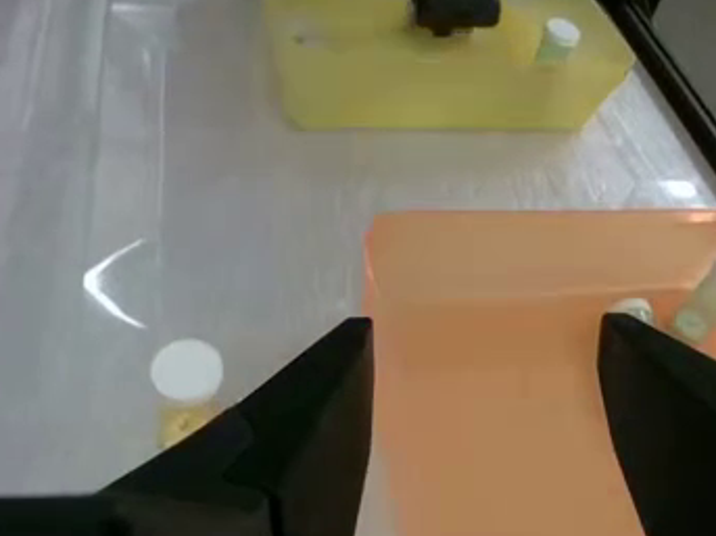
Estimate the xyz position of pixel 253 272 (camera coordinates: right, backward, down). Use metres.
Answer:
(-0.056, -0.383, 0.002)

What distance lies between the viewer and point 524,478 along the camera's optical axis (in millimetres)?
327

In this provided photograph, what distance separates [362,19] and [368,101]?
135 millimetres

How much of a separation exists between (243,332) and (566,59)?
31.4 centimetres

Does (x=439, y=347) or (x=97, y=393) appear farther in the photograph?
(x=439, y=347)

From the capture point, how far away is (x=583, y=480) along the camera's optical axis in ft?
1.08

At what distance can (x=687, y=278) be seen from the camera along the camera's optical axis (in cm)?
42.0

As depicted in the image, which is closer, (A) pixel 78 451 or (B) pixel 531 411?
(A) pixel 78 451

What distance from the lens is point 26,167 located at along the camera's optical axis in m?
0.40

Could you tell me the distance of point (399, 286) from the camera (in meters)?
0.37

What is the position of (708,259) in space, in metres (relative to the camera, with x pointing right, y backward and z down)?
(0.223, -0.409, -0.005)

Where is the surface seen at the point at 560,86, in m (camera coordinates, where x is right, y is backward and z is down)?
(0.145, -0.470, -0.130)

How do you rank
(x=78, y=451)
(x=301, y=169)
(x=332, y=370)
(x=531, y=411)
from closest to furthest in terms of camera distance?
(x=332, y=370) → (x=78, y=451) → (x=531, y=411) → (x=301, y=169)

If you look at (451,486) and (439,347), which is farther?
(439,347)

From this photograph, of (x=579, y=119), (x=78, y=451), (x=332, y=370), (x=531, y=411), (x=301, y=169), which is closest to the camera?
(x=332, y=370)

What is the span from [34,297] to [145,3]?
270 millimetres

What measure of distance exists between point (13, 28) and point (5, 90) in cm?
6.5

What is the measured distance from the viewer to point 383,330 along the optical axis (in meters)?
0.37

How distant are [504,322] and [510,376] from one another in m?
0.04

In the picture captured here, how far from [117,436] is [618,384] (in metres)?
0.27

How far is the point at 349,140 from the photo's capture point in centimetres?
46.4

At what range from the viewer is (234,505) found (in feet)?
0.18

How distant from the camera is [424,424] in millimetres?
338
